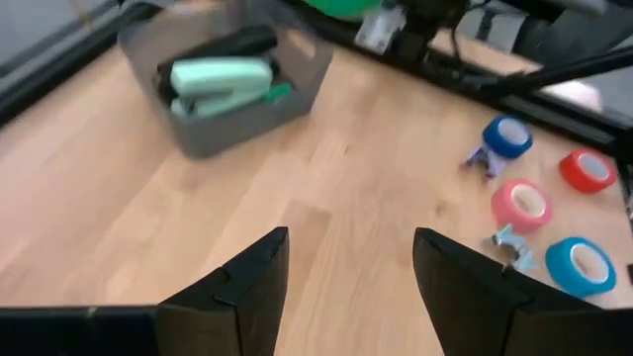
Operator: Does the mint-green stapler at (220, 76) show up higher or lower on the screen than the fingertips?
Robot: higher
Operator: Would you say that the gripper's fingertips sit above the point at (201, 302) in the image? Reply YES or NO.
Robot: YES
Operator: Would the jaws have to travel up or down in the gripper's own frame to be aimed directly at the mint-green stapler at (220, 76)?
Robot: up
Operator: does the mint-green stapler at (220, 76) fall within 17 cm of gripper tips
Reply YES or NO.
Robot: NO
